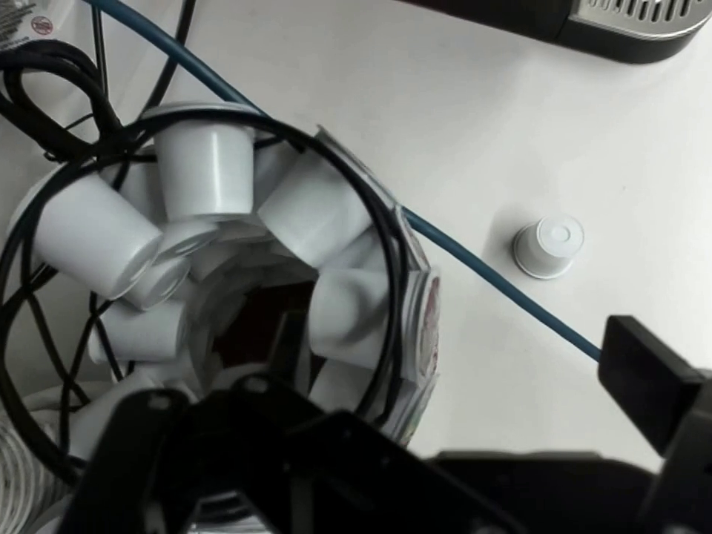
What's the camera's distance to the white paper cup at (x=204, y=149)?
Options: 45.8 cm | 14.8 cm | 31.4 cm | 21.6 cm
21.6 cm
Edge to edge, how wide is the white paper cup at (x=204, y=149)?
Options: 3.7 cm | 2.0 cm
3.7 cm
